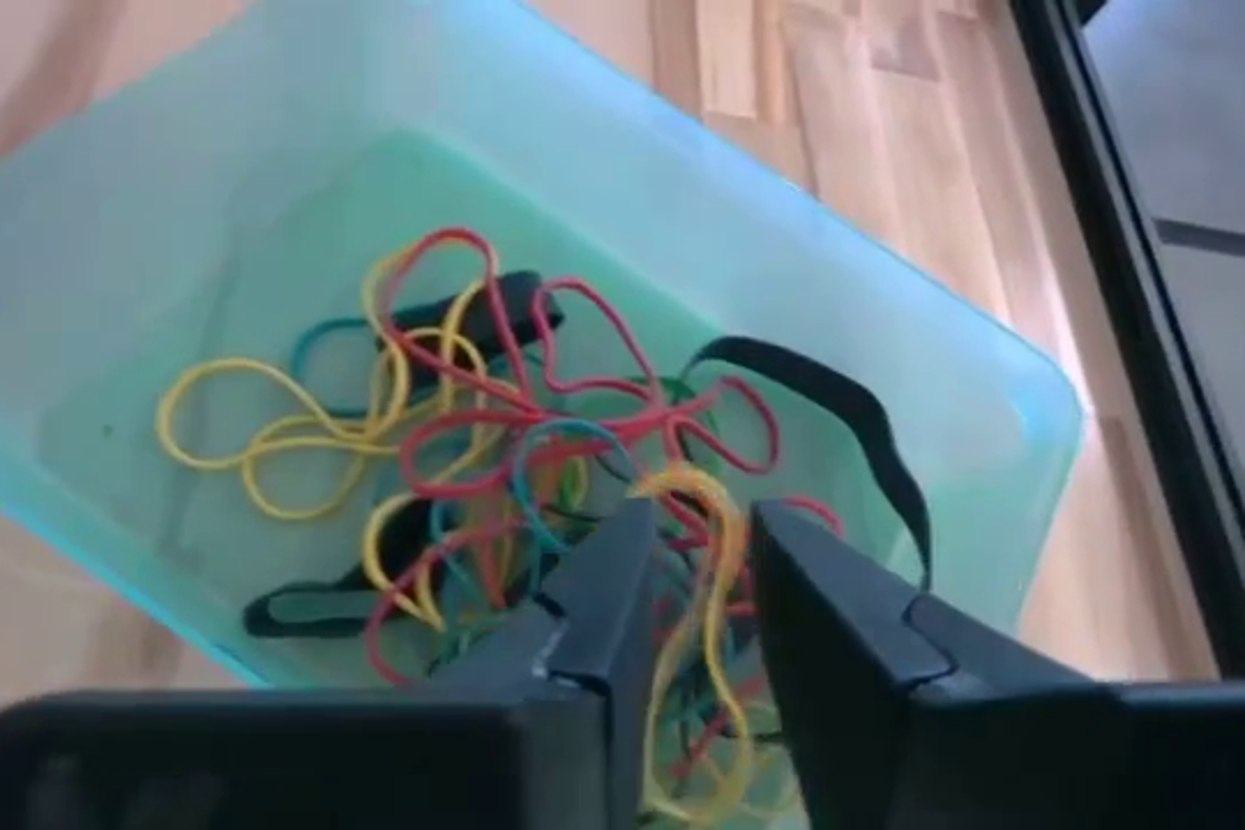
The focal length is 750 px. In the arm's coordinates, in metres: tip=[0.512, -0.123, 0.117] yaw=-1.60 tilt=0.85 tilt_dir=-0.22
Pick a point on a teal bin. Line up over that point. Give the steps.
Teal bin: pixel (363, 123)
Where the gripper would land: (596, 664)
Offset right in the image ≈ -0.091 m
Offset up in the image ≈ 0.174 m
Image right, in the arm's axes = (cos(yaw), sin(yaw)) = (cos(-1.60), sin(-1.60)) = (-0.029, -1.000)
Image up, in the arm's axes = (-sin(yaw), cos(yaw)) = (1.000, -0.029)
Move = offset right × image right + offset up × image up = -0.091 × (-0.029, -1.000) + 0.174 × (1.000, -0.029) = (0.177, 0.086) m
Goal = tip + move = (0.512, -0.123) + (0.177, 0.086) = (0.689, -0.037) m
Length of the move = √(0.177² + 0.086²) = 0.197 m
Already lined up (within 0.02 m)? 0.197 ≥ 0.02, so no
